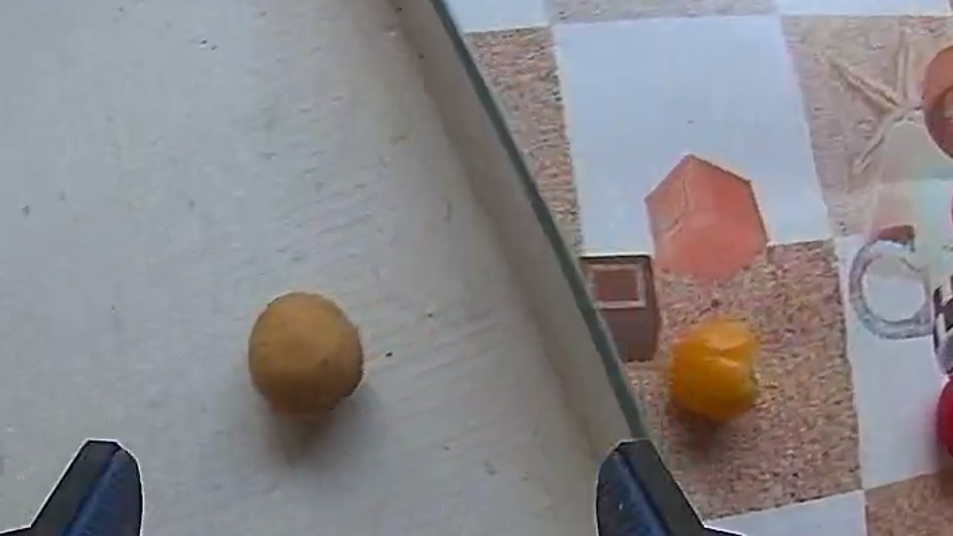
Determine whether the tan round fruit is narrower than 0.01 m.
No.

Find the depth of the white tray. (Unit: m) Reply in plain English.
Around 0.212 m.

